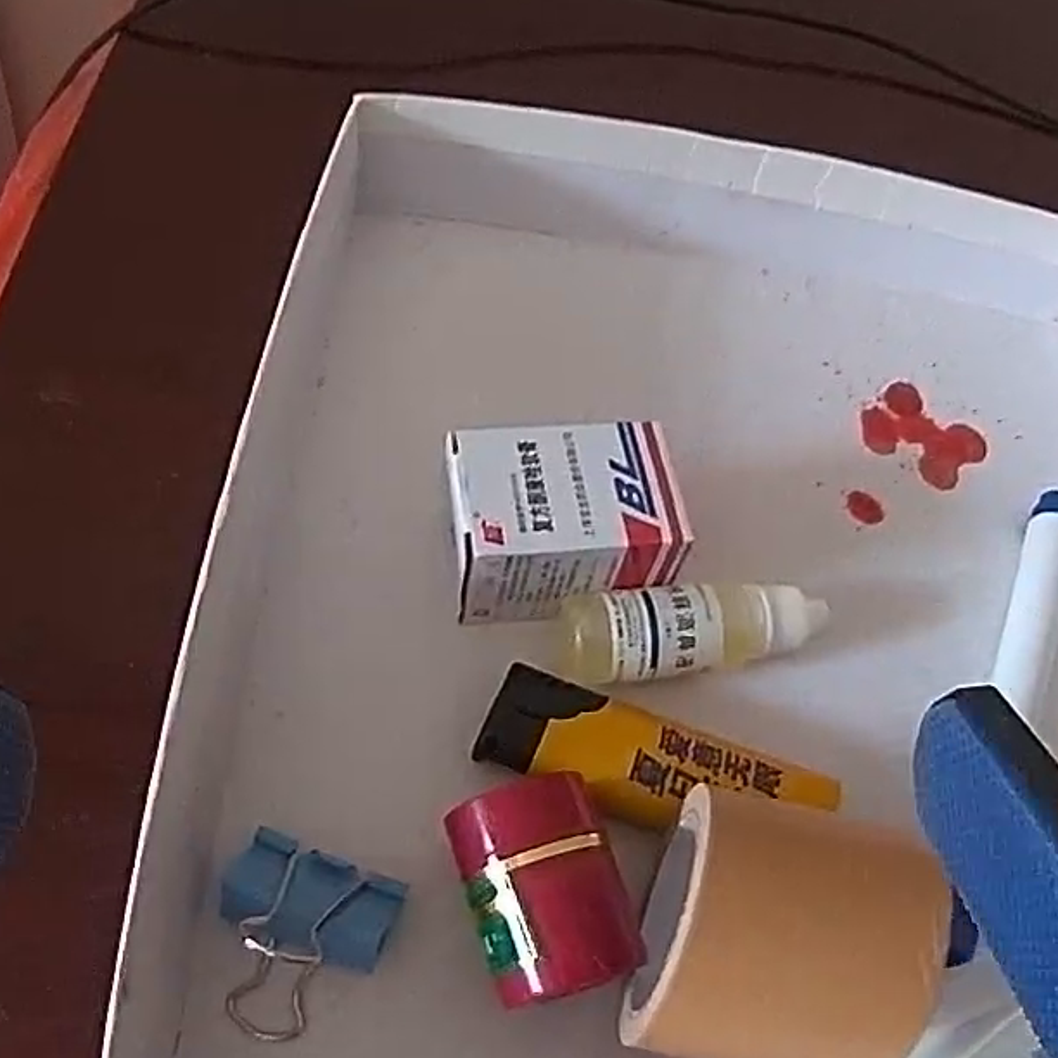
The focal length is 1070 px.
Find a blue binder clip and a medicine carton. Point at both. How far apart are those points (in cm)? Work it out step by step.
Blue binder clip: pixel (310, 896), depth ≈ 19.0 cm
Medicine carton: pixel (569, 519), depth ≈ 21.8 cm
Offset across the image ≈ 8.8 cm
Depth offset = 21.8 - 19.0 = 2.8 cm
Distance = sqrt(offset across the image^2 + depth offset^2) = sqrt(8.8^2 + 2.8^2) = 9.2 cm
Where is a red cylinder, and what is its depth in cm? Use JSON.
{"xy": [543, 913], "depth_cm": 17.3}
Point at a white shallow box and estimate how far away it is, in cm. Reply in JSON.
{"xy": [211, 662], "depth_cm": 19.8}
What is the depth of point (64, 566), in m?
0.238
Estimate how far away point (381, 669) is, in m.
0.228
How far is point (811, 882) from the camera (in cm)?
15.8
